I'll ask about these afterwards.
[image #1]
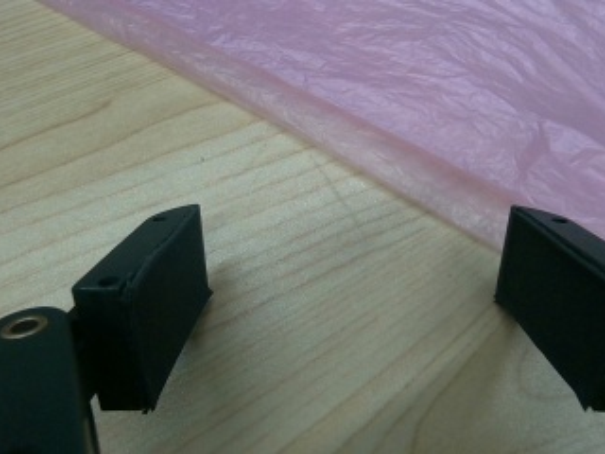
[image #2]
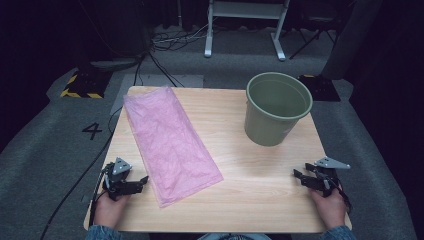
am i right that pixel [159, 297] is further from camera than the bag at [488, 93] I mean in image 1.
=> no
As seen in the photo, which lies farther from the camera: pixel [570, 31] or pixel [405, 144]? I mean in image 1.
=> pixel [570, 31]
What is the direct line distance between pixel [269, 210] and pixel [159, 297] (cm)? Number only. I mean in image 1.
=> 5
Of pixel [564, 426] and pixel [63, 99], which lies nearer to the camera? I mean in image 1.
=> pixel [564, 426]
